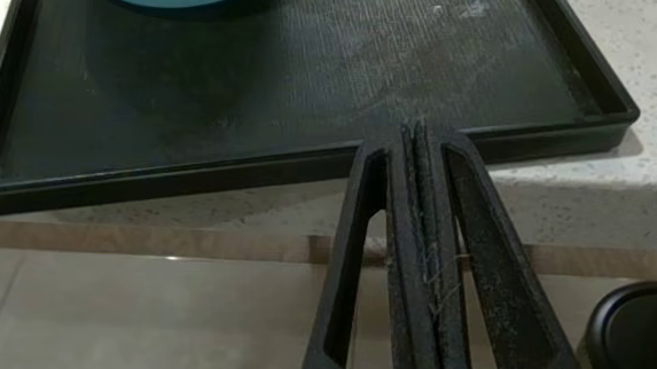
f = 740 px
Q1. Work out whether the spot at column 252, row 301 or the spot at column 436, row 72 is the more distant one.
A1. The spot at column 252, row 301.

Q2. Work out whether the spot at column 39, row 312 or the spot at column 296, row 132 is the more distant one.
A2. The spot at column 39, row 312.

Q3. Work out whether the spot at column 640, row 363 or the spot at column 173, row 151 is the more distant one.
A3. The spot at column 640, row 363.

